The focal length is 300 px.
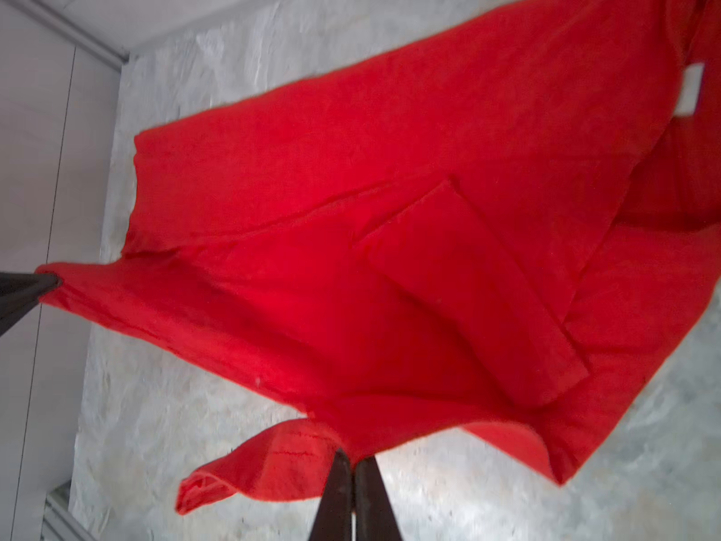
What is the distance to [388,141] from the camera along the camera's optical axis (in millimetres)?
286

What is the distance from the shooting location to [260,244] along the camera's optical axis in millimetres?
345

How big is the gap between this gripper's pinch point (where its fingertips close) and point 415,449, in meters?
0.184

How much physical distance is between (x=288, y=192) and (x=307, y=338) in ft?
0.496

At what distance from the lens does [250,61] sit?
15.25 inches

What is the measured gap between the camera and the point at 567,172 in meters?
0.220

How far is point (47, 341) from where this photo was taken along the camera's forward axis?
495 millimetres

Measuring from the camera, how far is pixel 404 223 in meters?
0.268

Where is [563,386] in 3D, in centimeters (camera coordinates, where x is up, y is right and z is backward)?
(-7.2, 13.4, -19.9)

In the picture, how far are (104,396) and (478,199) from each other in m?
0.602

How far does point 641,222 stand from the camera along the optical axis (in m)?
0.199

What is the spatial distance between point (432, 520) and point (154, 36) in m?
0.709

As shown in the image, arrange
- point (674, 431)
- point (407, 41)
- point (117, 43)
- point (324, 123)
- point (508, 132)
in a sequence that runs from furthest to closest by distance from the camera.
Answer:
point (117, 43)
point (324, 123)
point (407, 41)
point (508, 132)
point (674, 431)

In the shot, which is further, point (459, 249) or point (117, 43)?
point (117, 43)

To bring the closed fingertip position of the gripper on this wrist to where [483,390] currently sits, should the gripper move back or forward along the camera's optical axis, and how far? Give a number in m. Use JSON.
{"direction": "forward", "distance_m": 0.127}

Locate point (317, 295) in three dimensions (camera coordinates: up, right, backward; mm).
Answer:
(-25, -43, -299)

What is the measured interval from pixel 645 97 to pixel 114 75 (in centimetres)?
74.6

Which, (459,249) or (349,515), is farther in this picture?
(459,249)

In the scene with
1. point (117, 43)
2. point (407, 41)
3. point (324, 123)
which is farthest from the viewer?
point (117, 43)

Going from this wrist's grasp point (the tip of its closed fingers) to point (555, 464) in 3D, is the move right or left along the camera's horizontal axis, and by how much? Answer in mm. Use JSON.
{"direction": "right", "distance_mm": 130}

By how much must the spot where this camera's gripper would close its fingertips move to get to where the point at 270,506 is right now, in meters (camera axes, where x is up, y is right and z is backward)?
(-0.178, -0.092, -0.214)

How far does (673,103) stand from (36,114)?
777 mm

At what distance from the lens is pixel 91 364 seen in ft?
1.630

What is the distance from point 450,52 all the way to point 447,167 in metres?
0.092

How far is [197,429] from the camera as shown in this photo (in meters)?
0.367

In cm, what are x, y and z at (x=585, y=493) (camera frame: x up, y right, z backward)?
(-13.9, 14.9, -19.6)

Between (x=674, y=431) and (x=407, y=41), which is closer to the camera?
(x=674, y=431)
